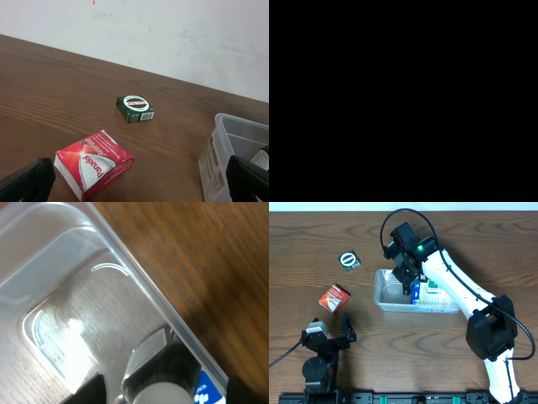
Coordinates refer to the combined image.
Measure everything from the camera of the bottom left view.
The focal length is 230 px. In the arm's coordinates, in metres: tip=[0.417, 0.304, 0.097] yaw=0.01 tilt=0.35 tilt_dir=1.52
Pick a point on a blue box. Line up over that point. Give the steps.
Blue box: pixel (208, 394)
Where the gripper would land: (165, 378)
Gap right in the picture ≈ 0.033 m
Gap up in the picture ≈ -0.036 m
Picture right, in the arm's axes = (cos(yaw), sin(yaw)) = (cos(0.01), sin(0.01)) = (1.000, 0.010)
Picture up, in the arm's axes = (-sin(yaw), cos(yaw)) = (-0.010, 1.000)
Move = gap right × picture right + gap up × picture up = 0.033 × (1.000, 0.010) + (-0.036) × (-0.010, 1.000) = (0.033, -0.036) m
Target = tip + move = (0.417, 0.304) + (0.033, -0.036) = (0.450, 0.268) m
Length of the move = √(0.033² + (-0.036)²) = 0.049 m
Already lined up (within 0.02 m)? 0.049 ≥ 0.02, so no
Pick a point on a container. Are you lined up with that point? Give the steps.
Container: pixel (46, 287)
Where the gripper would land: (165, 378)
Gap right in the picture ≈ -0.101 m
Gap up in the picture ≈ 0.043 m
Picture right, in the arm's axes = (cos(yaw), sin(yaw)) = (cos(0.01), sin(0.01)) = (1.000, 0.010)
Picture up, in the arm's axes = (-sin(yaw), cos(yaw)) = (-0.010, 1.000)
Move = gap right × picture right + gap up × picture up = -0.101 × (1.000, 0.010) + 0.043 × (-0.010, 1.000) = (-0.101, 0.042) m
Target = tip + move = (0.417, 0.304) + (-0.101, 0.042) = (0.316, 0.346) m
Length of the move = √((-0.101)² + 0.042²) = 0.109 m
Lined up (within 0.02 m)? 0.109 ≥ 0.02, so no
